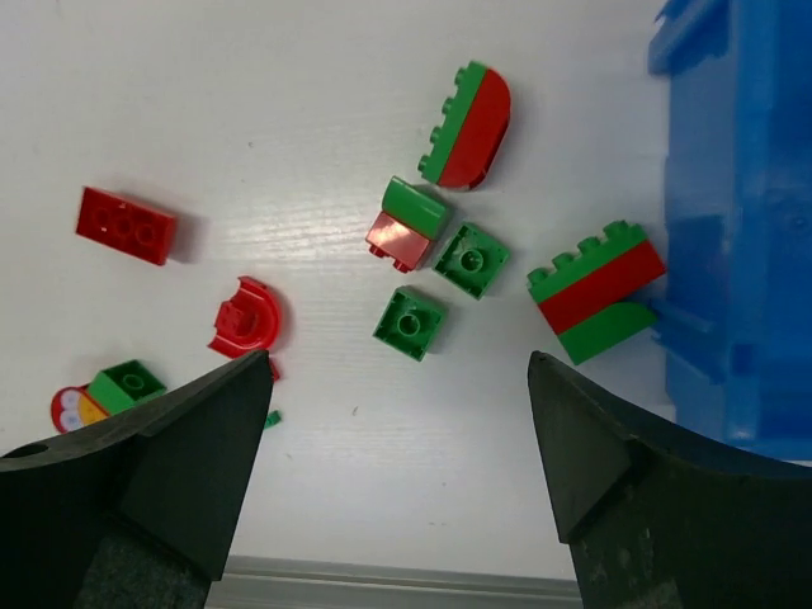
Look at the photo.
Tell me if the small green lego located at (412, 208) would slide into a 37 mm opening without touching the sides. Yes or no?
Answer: yes
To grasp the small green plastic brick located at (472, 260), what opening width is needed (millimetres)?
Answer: 32 mm
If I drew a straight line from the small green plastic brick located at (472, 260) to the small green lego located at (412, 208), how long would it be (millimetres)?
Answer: 48 mm
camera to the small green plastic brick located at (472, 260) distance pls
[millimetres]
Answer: 278 mm
